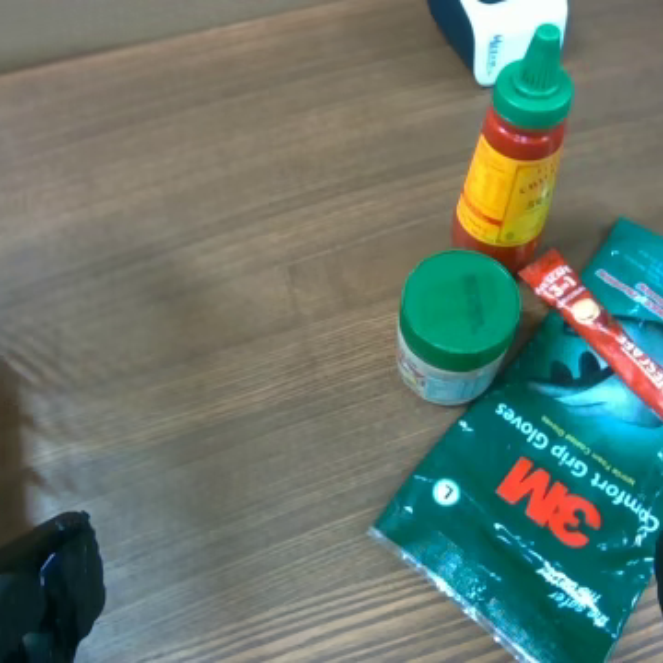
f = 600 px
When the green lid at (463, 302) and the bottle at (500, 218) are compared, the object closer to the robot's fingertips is the green lid.
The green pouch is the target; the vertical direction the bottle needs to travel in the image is down.
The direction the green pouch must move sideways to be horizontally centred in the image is left.
